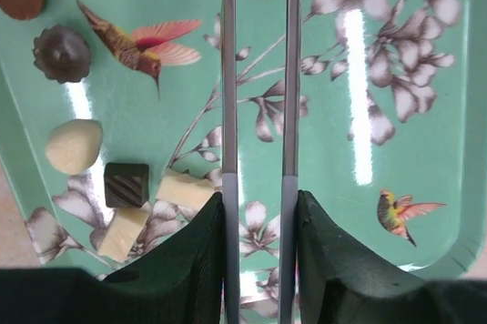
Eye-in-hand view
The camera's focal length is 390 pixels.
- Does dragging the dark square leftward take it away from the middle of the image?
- yes
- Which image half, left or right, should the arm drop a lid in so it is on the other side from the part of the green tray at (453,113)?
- left
